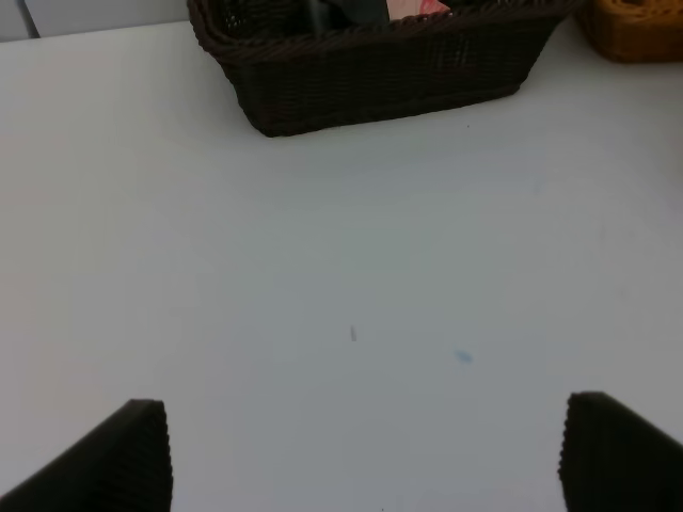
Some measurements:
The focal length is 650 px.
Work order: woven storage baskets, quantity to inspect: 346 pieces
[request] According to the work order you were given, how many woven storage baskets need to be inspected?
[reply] The work order calls for 346 pieces to be inspected.
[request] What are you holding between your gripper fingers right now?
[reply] Nothing, the gripper is empty.
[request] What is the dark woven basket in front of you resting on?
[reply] The dark woven basket is resting on a white surface.
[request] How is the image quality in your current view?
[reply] The image is slightly soft and a bit dim, but the main shapes are still clear.
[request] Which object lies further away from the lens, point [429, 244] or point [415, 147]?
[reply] point [415, 147]
